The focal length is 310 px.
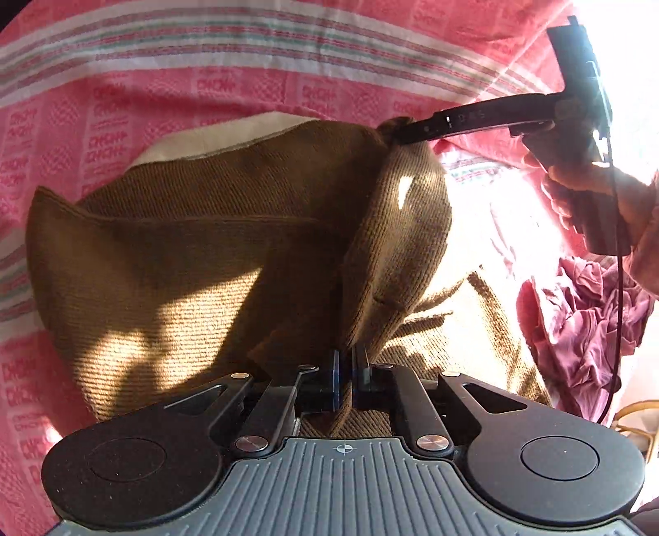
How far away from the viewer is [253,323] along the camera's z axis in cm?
17.6

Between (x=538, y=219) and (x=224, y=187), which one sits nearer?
(x=224, y=187)

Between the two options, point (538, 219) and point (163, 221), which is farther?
point (538, 219)

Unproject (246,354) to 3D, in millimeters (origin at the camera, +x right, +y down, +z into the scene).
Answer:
(-55, 43, 167)

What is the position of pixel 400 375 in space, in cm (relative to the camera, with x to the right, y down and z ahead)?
(1.9, 3.1, 9.6)

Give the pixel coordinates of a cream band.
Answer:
(231, 136)

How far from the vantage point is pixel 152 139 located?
0.207 meters

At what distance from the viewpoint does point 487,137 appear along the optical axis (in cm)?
38.3

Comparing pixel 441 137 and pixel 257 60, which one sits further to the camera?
pixel 257 60

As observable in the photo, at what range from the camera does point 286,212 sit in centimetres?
21.6

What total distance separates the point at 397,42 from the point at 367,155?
0.158m

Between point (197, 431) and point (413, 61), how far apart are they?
381 millimetres

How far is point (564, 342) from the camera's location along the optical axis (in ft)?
0.884

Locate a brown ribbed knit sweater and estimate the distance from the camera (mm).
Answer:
(185, 248), 172 mm

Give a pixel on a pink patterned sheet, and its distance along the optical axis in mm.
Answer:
(247, 83), 243 mm

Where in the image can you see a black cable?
(618, 330)

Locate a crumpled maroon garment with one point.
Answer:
(585, 322)

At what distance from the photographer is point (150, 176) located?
0.179 m

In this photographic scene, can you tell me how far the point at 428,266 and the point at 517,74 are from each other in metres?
0.385

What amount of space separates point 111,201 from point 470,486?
0.765 ft

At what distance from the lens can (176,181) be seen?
18.8 cm

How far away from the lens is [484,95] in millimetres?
337
